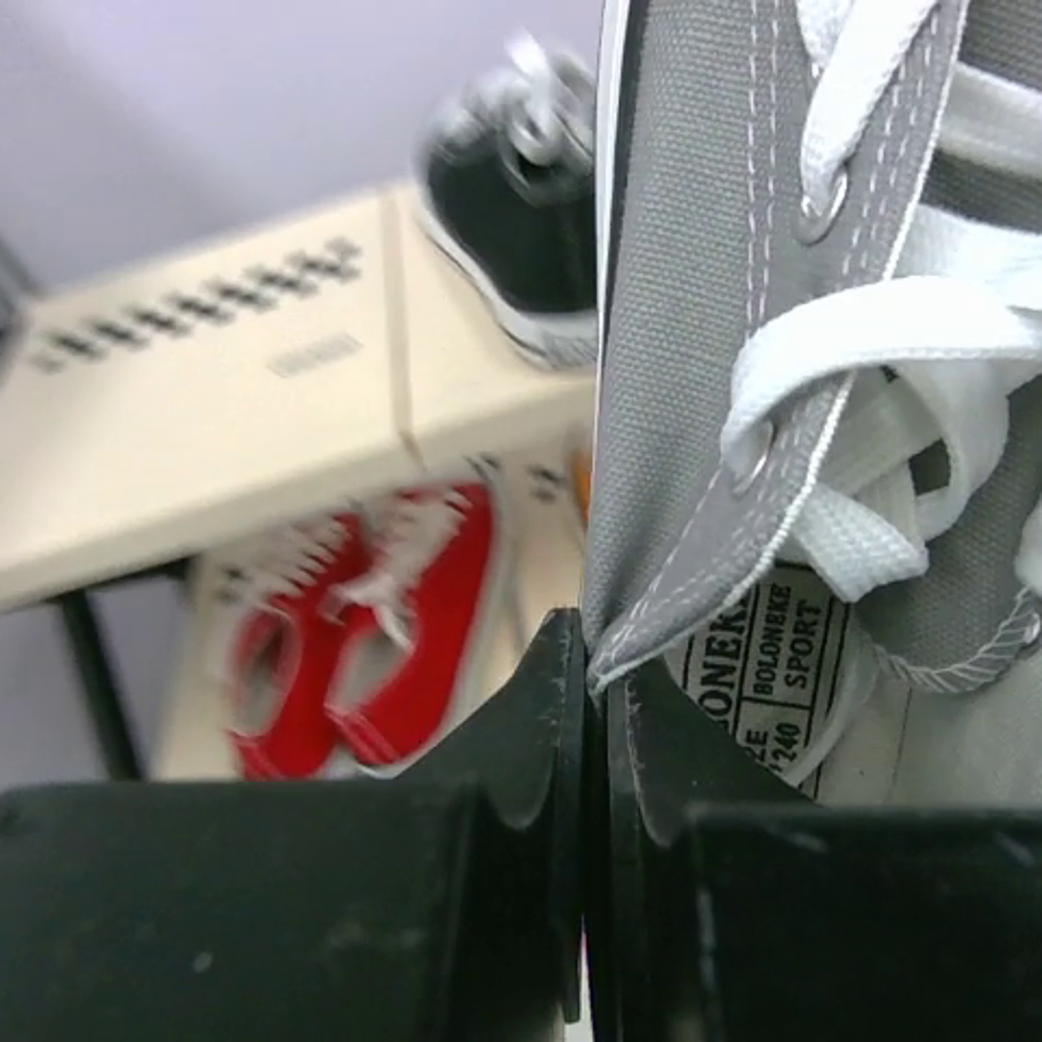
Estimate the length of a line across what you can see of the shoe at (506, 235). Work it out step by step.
Real span ≈ 10.9 cm
Edges: (503, 70), (508, 335)
Apparent span = sqrt((508 - 503)^2 + (335 - 70)^2) = 265 px
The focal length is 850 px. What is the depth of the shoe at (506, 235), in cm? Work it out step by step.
Depth = focal length * real span / apparent span = 850 * 10.9 / 265 = 35.0 cm
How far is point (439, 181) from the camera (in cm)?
39.5
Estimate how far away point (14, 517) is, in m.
0.366
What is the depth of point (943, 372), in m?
0.105
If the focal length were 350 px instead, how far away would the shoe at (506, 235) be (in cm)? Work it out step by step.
Depth = focal length * real span / apparent span = 350 * 10.9 / 265 = 14.4 cm
